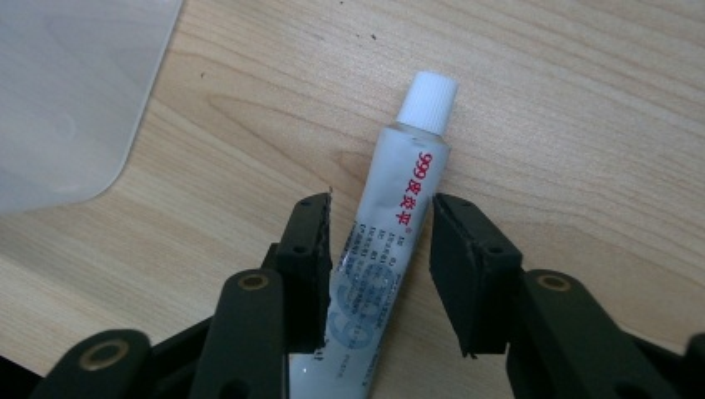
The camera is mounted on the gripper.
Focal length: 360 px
the white glue tube @ (391, 241) distance from lens:
108 mm
pixel (19, 248) distance from viewpoint:
146 mm
pixel (263, 197) depth value:
132 mm
pixel (680, 160) depth value:
113 mm
d(pixel (263, 197), the white glue tube @ (391, 241)):
52 mm
